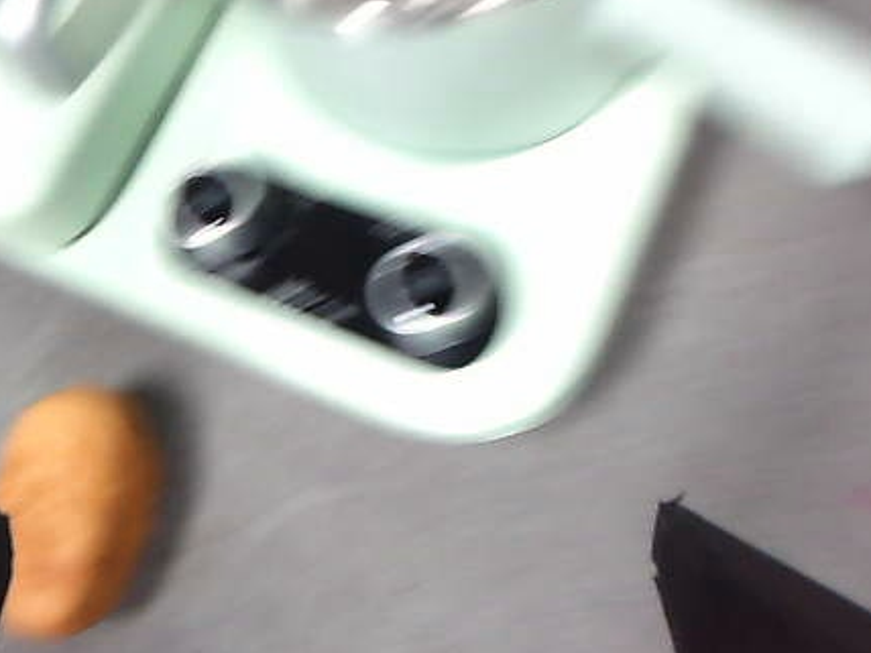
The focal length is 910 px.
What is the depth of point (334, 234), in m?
0.327
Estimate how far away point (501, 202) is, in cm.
31.8
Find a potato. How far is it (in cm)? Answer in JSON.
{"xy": [80, 507], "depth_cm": 32.9}
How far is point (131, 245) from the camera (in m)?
0.347
